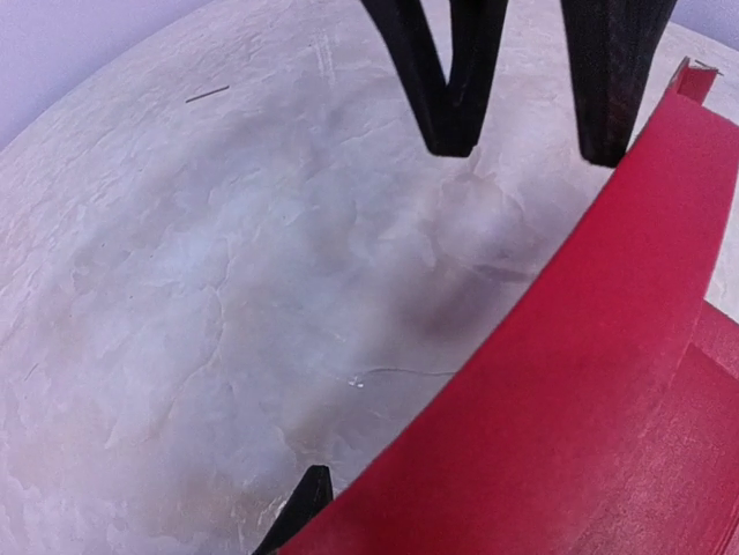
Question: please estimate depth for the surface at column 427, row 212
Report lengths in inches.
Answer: 6.7

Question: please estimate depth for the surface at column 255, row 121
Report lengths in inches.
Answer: 9.2

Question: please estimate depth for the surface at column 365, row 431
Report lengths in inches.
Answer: 4.8

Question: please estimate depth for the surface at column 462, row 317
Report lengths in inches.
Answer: 5.5

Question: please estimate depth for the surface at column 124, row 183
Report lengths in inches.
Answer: 8.6

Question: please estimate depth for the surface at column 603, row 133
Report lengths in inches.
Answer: 2.6

